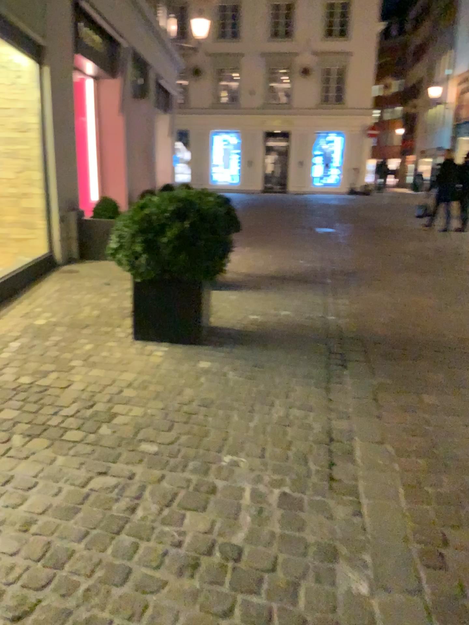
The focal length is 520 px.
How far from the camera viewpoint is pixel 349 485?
213 centimetres

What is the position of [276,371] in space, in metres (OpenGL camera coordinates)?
(0.27, -0.41, -3.27)

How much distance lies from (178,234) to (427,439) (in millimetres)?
1861

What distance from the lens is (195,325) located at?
358 cm

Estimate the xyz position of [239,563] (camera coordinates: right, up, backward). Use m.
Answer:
(0.02, -0.83, -1.67)

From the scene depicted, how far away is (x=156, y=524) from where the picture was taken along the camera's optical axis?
5.94 ft

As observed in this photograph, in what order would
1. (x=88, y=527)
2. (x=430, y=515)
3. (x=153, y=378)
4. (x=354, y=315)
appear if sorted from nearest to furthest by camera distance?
(x=88, y=527)
(x=430, y=515)
(x=153, y=378)
(x=354, y=315)

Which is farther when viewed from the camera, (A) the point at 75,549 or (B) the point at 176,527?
(B) the point at 176,527

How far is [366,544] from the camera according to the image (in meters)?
1.80

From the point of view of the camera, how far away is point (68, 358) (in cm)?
324

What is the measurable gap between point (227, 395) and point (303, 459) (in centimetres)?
70

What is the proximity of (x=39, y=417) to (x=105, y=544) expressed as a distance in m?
0.98

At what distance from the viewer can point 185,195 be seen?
11.8 feet

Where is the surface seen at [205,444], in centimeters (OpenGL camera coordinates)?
(-13, -63, -237)

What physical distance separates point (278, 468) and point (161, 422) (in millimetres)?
643

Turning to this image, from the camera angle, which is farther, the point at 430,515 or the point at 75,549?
the point at 430,515

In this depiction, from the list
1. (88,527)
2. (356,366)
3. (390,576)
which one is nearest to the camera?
(390,576)

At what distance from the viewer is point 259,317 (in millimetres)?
4320

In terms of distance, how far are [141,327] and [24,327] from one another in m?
0.91

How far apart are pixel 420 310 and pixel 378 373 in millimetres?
1558

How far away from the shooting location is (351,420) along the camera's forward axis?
2.68 meters

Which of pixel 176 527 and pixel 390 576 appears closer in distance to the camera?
pixel 390 576

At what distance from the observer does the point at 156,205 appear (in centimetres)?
346
